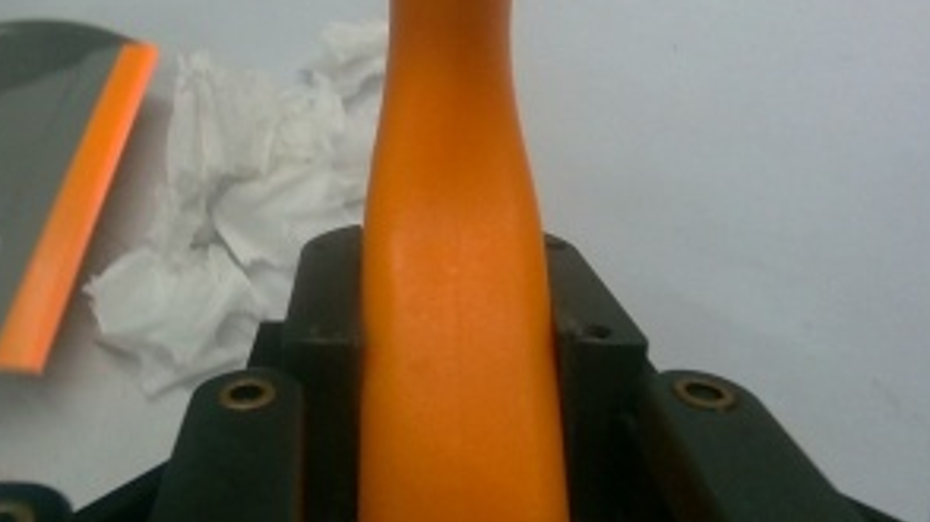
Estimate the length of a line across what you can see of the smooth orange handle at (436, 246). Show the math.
True size ≈ 2.3 cm
Edges: (365, 246), (542, 246)
Size in pixels = 542 - 365 = 177 px
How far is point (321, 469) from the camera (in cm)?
7.8
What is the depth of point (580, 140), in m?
0.27
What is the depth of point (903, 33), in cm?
26.6
